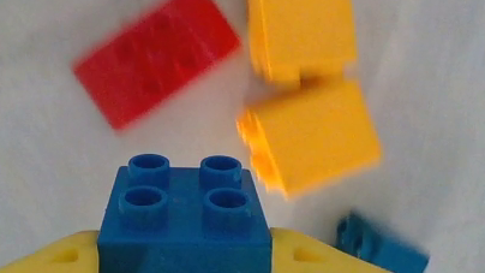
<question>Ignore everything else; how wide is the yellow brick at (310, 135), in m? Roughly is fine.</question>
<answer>Roughly 0.05 m.</answer>
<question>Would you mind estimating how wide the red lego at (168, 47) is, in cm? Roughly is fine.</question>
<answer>Roughly 3 cm.</answer>
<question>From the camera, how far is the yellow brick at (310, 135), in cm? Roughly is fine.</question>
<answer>Roughly 17 cm.</answer>
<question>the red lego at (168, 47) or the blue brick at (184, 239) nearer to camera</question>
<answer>The blue brick.</answer>
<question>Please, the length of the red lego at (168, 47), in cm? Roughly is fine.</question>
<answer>Roughly 6 cm.</answer>
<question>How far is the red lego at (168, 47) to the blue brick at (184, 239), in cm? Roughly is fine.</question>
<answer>Roughly 10 cm.</answer>
